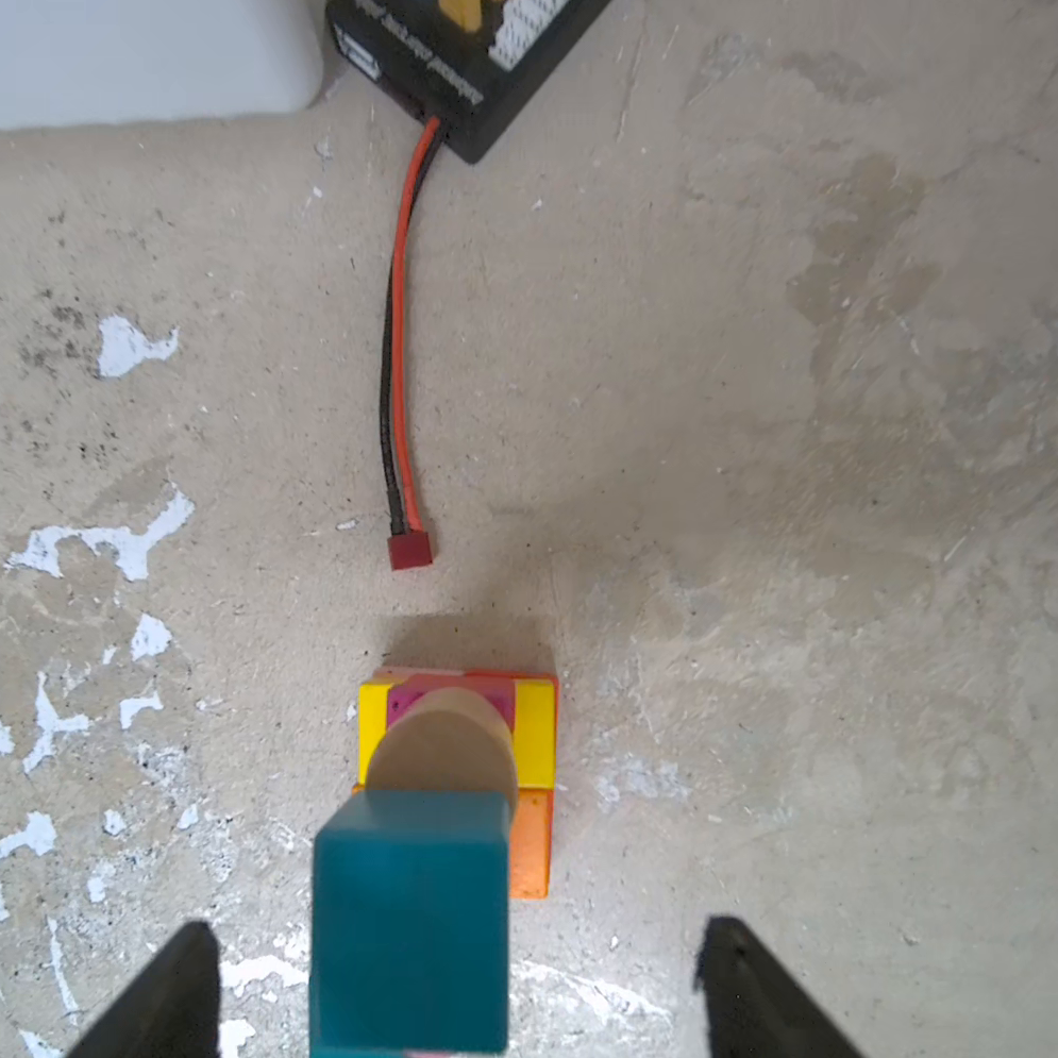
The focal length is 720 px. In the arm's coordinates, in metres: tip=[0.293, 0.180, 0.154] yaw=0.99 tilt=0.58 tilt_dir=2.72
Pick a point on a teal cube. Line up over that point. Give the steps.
Teal cube: at (409, 916)
Going straight down, the gripper lands at: (456, 934)
Offset right in the image: about -0.007 m
Offset up in the image: about 0.002 m
Image right, in the arm's axes = (cos(yaw), sin(yaw)) = (cos(0.99), sin(0.99)) = (0.549, 0.836)
Image up, in the arm's axes = (-sin(yaw), cos(yaw)) = (-0.836, 0.549)
Move = offset right * image right + offset up * image up = -0.007 * (0.549, 0.836) + 0.002 * (-0.836, 0.549) = (-0.006, -0.005) m
Goal = tip + move = (0.293, 0.180) + (-0.006, -0.005) = (0.287, 0.175) m
Distance to move = sqrt((-0.006)^2 + (-0.005)^2) = 0.008 m
Lined up before the move (within 0.02 m)? 0.008 < 0.02, so yes
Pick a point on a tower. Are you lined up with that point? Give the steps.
Tower: at (531, 727)
Going straight down, the gripper lands at: (456, 934)
Offset right in the image: about 0.012 m
Offset up in the image: about 0.015 m
Image right, in the arm's axes = (cos(yaw), sin(yaw)) = (cos(0.99), sin(0.99)) = (0.549, 0.836)
Image up, in the arm's axes = (-sin(yaw), cos(yaw)) = (-0.836, 0.549)
Move = offset right * image right + offset up * image up = 0.012 * (0.549, 0.836) + 0.015 * (-0.836, 0.549) = (-0.006, 0.018) m
Goal = tip + move = (0.293, 0.180) + (-0.006, 0.018) = (0.287, 0.198) m
Distance to move = sqrt((-0.006)^2 + 0.018^2) = 0.019 m
Lined up (within 0.02 m)? 0.019 < 0.02, so yes
